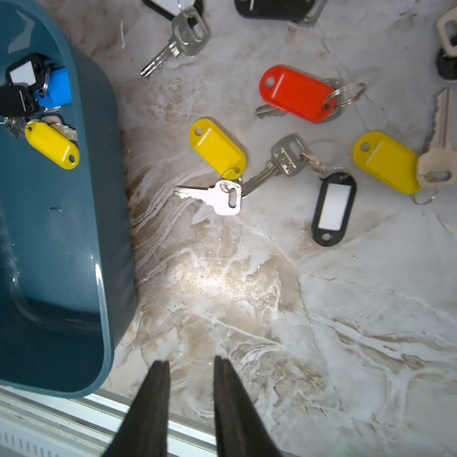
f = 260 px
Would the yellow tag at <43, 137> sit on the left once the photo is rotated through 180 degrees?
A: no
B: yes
A
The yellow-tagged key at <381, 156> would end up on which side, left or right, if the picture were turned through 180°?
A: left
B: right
A
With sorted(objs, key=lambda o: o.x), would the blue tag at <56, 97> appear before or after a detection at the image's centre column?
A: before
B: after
A
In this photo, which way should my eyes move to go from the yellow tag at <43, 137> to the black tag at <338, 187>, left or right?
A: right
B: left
A
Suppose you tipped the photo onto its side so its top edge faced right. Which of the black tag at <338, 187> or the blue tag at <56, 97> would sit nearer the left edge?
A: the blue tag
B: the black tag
B
